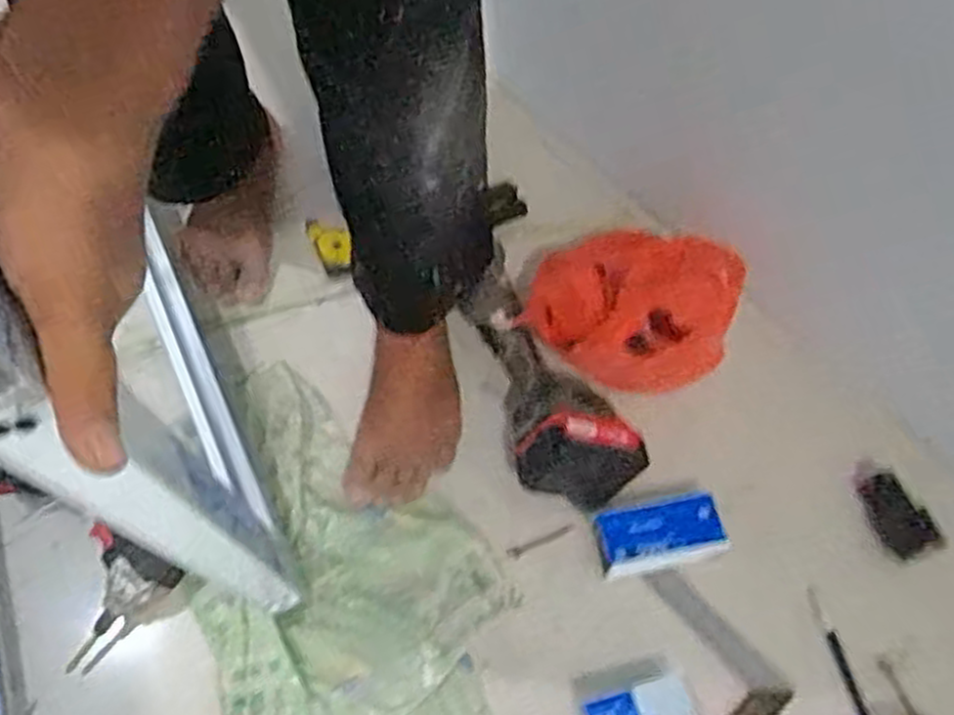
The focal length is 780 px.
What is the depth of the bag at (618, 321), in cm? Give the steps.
Opposite edges: (521, 308), (738, 308)
Physical size ≈ 22.4 cm
Size in the image = 738 - 521 = 217 px
Distance = focal length × physical size / size in the image = 780 × 22.4 / 217 = 80.5 cm
